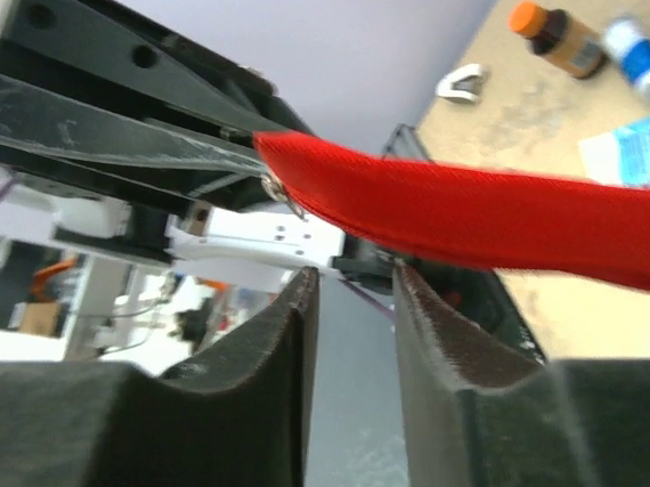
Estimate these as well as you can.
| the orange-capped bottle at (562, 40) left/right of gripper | right |
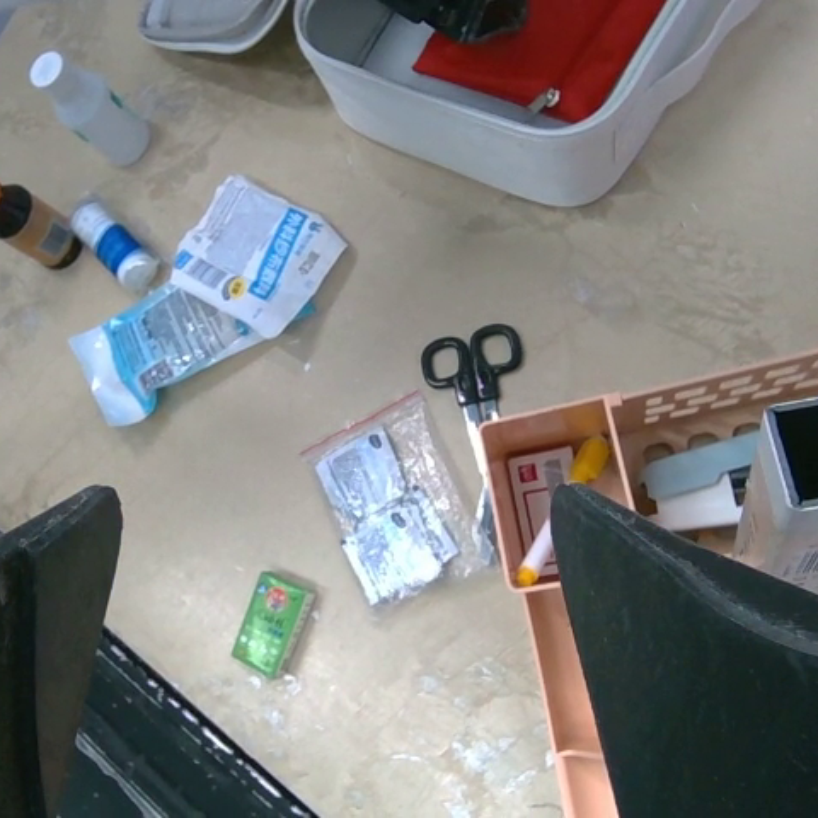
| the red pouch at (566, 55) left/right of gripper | right |
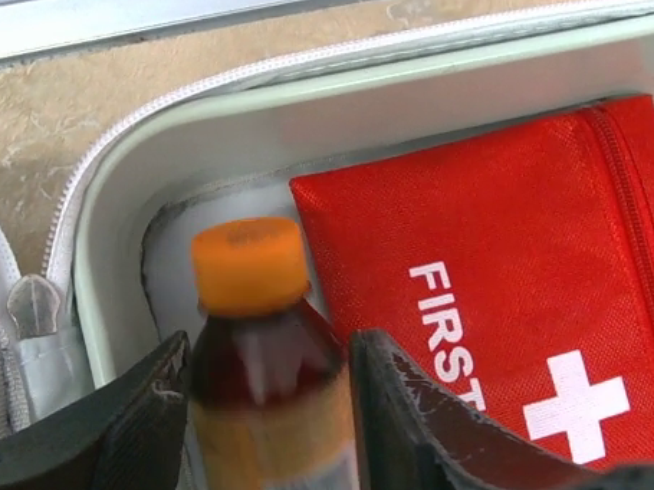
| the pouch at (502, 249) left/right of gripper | right |
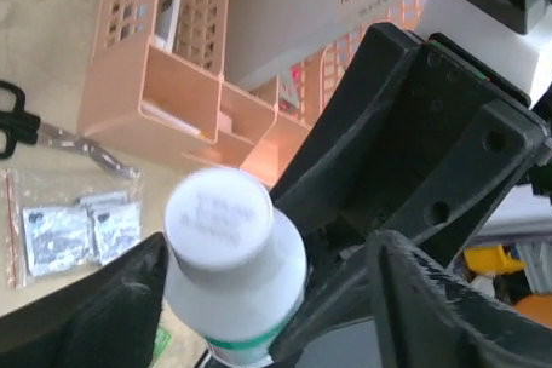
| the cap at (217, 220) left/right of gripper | left |
